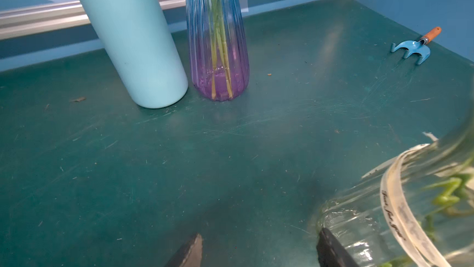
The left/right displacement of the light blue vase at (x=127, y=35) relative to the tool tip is 159 mm to the left.
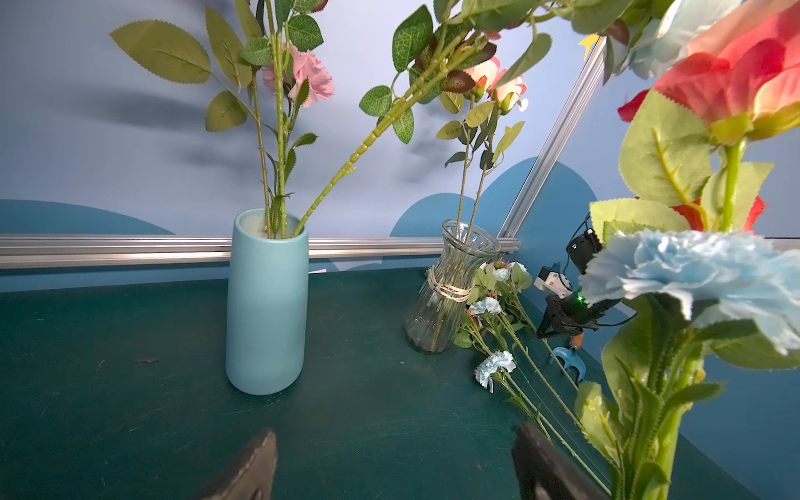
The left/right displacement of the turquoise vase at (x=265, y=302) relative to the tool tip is 133 mm to the left.
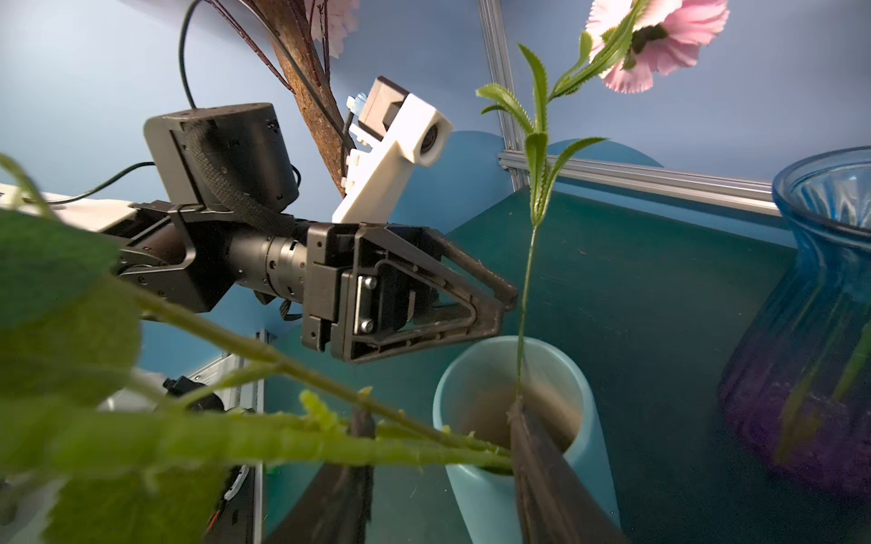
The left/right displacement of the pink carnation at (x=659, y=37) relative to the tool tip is 133 mm to the right.
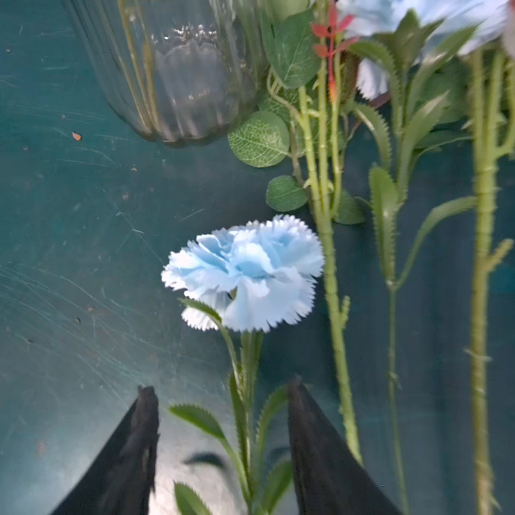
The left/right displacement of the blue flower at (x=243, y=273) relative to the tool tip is 10 mm to the right.
